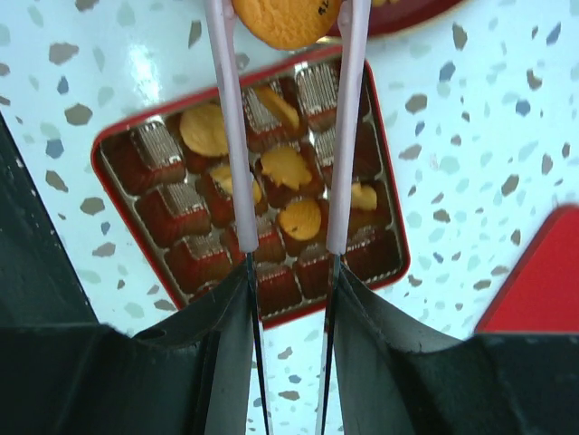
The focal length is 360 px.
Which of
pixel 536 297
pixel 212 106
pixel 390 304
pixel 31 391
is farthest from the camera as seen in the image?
pixel 536 297

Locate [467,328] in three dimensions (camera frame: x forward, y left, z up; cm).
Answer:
(40.6, -19.6, -12.1)

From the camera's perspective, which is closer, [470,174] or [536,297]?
[470,174]

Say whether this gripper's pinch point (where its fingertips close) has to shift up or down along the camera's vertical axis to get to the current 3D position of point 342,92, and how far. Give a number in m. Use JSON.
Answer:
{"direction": "up", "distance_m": 0.060}

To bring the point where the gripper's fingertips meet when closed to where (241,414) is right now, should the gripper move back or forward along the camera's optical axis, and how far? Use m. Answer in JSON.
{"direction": "back", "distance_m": 0.045}

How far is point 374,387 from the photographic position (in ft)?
0.220

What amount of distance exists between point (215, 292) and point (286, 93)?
6.61 inches

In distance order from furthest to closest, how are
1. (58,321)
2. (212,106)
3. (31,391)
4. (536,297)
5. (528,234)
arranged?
(536,297)
(528,234)
(58,321)
(212,106)
(31,391)

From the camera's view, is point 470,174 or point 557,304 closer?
point 470,174

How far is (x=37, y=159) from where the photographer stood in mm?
262

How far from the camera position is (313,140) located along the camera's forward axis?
23.9 cm

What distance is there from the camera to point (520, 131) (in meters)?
0.314

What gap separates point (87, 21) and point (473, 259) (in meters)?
0.388

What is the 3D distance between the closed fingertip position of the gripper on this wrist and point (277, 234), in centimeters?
13.3

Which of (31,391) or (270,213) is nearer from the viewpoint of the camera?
(31,391)

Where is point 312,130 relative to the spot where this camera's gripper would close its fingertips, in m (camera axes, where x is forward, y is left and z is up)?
(0.087, -0.012, 0.079)

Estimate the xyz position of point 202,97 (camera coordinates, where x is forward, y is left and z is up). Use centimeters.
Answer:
(21.3, 5.7, 7.5)

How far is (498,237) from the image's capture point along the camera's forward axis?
0.359 m

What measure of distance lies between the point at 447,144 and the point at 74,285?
1.137ft

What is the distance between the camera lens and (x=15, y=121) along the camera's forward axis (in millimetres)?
250

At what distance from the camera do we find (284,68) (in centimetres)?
21.1

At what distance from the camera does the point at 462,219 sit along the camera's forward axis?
1.125 ft

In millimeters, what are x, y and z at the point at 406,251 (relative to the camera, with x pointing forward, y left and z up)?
(281, -87, -22)

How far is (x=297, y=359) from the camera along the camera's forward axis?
0.387 metres

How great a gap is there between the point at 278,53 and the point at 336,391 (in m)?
0.364

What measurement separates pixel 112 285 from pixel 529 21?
0.409 meters

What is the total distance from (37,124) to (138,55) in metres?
0.090
